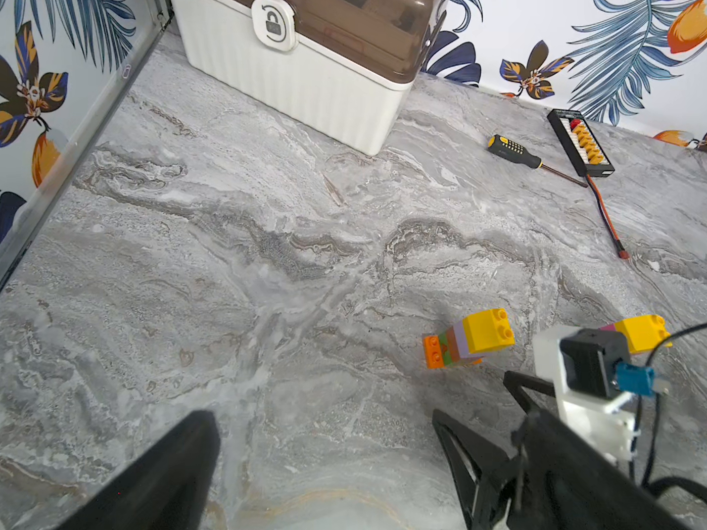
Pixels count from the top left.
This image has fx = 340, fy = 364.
distance from the surface at x=50, y=219 to the surface at x=316, y=471: 14 inches
distance from the surface at x=520, y=30 to the surface at x=528, y=65: 3 inches
distance from the surface at x=616, y=432 to the surface at x=384, y=405: 8 inches
the surface at x=316, y=471 or the surface at x=528, y=65 in front: The surface at x=316, y=471
depth of the surface at x=50, y=219: 15 inches
the surface at x=384, y=405 depth value: 14 inches
deeper of the surface at x=475, y=88 and the surface at x=616, y=432: The surface at x=475, y=88
the surface at x=520, y=30 camera distance: 22 inches
